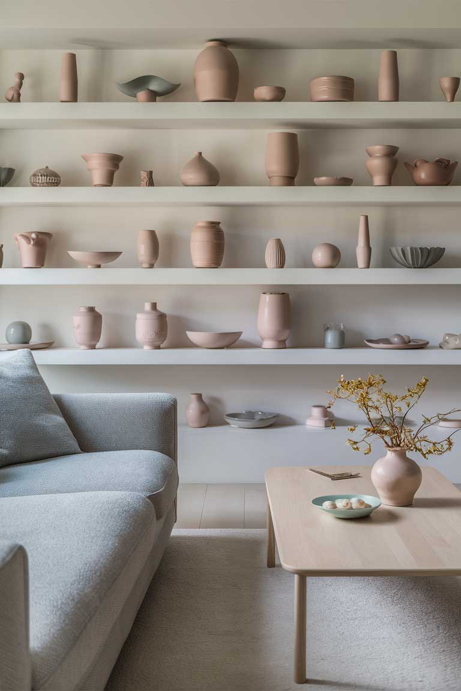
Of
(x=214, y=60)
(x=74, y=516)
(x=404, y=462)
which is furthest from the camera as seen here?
(x=214, y=60)

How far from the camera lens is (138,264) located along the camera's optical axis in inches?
164

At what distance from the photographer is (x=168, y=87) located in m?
3.88

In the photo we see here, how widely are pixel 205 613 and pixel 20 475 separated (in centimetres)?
81

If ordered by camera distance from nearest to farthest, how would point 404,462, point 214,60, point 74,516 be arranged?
point 74,516, point 404,462, point 214,60

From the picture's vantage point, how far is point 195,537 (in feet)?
9.91

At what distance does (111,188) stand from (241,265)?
0.88 m

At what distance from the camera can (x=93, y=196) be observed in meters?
3.91

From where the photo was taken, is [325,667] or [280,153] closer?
[325,667]

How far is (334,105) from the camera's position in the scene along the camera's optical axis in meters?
3.81

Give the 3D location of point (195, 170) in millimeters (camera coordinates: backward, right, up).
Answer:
(-3887, -198, 989)

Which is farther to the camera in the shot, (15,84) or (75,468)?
(15,84)

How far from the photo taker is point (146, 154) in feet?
13.5

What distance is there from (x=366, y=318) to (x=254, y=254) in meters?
0.78

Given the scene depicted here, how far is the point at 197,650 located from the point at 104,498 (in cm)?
53

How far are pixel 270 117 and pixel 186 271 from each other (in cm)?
97

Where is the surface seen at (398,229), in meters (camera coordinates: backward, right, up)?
(-4.11, 1.00, 0.69)

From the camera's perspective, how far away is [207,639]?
6.93 ft

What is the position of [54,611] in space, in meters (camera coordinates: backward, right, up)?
(-1.37, -0.35, -0.53)

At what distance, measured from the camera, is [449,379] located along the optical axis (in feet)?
13.6

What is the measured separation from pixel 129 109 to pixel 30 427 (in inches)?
79.2

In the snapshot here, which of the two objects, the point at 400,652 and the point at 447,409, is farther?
the point at 447,409

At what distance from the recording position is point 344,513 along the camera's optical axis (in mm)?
2158
